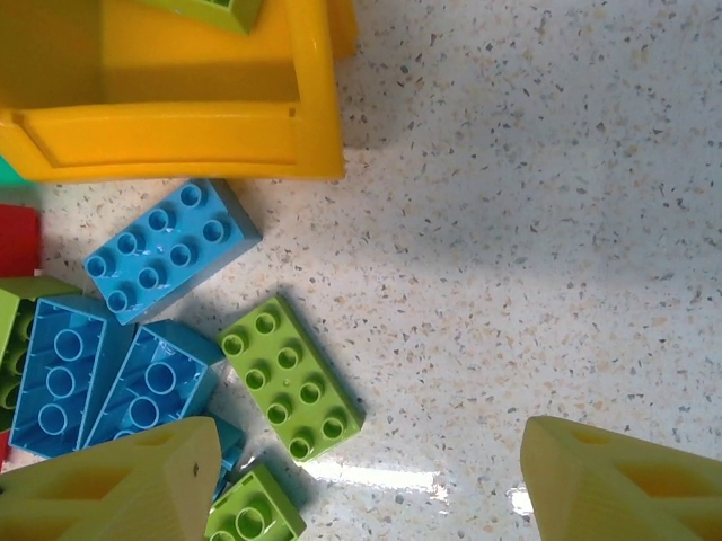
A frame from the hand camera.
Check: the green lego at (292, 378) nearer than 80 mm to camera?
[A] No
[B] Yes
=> [A] No
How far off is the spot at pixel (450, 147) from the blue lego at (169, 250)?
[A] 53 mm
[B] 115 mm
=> [B] 115 mm
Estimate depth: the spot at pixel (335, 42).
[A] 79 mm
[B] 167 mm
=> [B] 167 mm
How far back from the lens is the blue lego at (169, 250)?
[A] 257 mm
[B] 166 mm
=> [B] 166 mm
